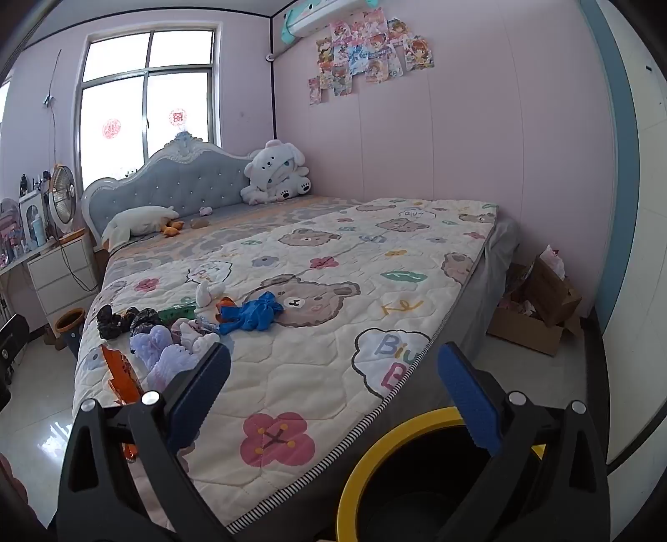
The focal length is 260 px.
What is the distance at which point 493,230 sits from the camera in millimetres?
976

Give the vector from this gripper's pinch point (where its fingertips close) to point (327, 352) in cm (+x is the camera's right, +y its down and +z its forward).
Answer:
(-1.3, 8.4, 23.6)

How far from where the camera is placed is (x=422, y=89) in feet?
4.352

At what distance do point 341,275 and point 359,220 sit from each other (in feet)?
2.200

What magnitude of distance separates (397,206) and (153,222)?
1.701 m

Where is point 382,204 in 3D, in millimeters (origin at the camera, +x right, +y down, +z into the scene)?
(304, -431, 1609)

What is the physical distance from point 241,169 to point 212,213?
1.896ft

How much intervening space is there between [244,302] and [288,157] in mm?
1985

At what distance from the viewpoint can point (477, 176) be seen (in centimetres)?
132.8

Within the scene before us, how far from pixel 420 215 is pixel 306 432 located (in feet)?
3.984

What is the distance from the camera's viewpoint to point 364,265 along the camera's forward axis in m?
0.667

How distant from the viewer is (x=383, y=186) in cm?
185.5

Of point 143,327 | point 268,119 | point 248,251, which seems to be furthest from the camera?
point 268,119

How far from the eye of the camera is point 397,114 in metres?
1.538

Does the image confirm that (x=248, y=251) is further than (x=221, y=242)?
No

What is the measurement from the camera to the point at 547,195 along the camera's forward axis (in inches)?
40.57

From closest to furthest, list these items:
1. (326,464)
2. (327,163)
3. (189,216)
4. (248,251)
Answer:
(326,464) → (248,251) → (189,216) → (327,163)

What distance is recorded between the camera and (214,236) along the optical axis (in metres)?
1.218

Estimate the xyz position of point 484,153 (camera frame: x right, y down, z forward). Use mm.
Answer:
(900, -708, 1235)

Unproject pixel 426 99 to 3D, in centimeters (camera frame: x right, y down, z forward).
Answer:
(60.4, -113.9, 134.3)

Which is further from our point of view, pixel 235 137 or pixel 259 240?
pixel 235 137

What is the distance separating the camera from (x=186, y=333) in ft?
1.162

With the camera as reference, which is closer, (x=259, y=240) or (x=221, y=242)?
(x=259, y=240)

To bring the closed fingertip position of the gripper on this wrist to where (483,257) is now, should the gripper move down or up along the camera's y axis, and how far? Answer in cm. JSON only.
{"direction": "up", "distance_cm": 7.7}

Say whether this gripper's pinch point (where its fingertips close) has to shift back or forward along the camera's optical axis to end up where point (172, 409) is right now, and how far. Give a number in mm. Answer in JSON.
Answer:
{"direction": "back", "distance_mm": 70}

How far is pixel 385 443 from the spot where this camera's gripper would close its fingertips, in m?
0.203

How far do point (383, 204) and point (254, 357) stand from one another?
4.719ft
